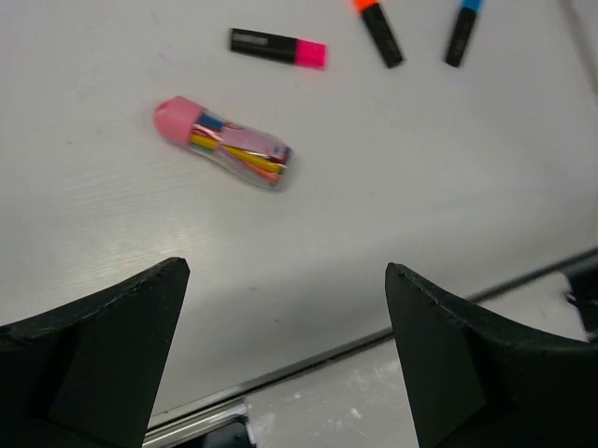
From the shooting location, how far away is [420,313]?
107mm

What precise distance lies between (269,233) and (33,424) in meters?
0.308

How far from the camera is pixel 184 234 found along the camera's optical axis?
355 millimetres

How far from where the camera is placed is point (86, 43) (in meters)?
0.355

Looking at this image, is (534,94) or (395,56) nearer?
(395,56)

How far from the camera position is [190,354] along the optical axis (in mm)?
343

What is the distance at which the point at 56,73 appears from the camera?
346mm

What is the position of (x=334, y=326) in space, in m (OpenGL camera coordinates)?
(0.036, -0.102, -0.378)

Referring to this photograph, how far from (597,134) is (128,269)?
605 mm

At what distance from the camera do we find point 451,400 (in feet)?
0.282

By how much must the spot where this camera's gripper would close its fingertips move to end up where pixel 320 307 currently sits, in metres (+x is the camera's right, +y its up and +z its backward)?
(0.029, -0.066, -0.228)

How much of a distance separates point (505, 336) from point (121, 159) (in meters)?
0.359

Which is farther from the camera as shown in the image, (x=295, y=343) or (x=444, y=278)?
(x=444, y=278)

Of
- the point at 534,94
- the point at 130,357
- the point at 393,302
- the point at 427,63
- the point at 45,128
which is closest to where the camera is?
the point at 130,357

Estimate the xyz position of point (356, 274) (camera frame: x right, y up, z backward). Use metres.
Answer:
(0.061, -0.050, -0.390)

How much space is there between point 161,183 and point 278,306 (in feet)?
0.549

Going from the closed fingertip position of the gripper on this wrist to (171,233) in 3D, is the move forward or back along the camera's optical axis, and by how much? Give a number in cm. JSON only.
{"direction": "forward", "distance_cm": 20.3}

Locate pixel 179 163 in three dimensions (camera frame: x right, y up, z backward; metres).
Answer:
(-0.118, 0.063, -0.362)

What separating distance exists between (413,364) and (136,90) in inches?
14.28

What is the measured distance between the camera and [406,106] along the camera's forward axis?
42.9 cm

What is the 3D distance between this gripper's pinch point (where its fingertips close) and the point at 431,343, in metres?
0.067

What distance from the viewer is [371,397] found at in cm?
37.4

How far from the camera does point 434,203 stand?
422 mm

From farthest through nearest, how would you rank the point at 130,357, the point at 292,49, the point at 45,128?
the point at 292,49 > the point at 45,128 > the point at 130,357

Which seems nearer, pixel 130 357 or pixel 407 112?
pixel 130 357

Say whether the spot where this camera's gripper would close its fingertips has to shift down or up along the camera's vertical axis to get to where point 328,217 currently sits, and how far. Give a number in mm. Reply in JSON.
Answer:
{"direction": "up", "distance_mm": 28}

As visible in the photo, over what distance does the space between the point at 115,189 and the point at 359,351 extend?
0.950ft
